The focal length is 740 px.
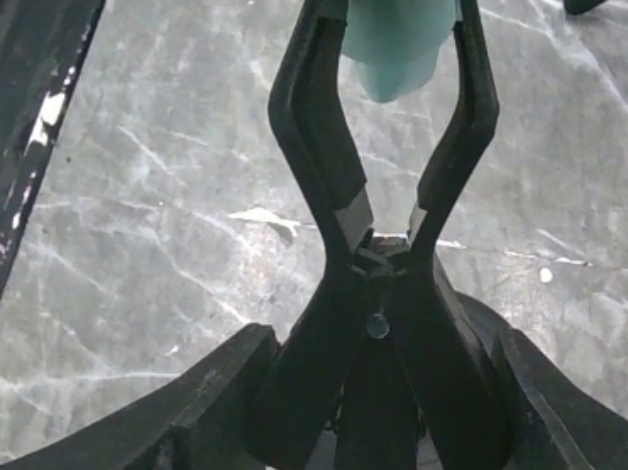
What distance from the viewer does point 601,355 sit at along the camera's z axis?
1.032 ft

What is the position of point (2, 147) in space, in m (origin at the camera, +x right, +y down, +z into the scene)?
(-0.157, -0.044, 0.400)

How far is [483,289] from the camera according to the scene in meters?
0.334

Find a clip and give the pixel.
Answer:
(330,107)

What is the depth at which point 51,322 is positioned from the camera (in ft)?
1.188

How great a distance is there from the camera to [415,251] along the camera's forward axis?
0.114 m

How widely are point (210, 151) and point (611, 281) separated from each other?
20.7cm

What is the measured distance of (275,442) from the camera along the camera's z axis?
12.4cm

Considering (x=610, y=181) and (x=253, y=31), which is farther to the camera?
(x=253, y=31)

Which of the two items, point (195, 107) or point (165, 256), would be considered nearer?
point (165, 256)

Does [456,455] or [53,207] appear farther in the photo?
[53,207]

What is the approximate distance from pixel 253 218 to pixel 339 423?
0.246 metres

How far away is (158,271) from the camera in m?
0.363

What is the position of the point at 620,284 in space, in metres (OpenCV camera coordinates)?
(0.142, 0.023, 0.324)

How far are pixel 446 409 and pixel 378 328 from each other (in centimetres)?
1.8

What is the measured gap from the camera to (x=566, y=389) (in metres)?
0.102

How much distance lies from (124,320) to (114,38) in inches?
6.27

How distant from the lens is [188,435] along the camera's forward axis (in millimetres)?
94
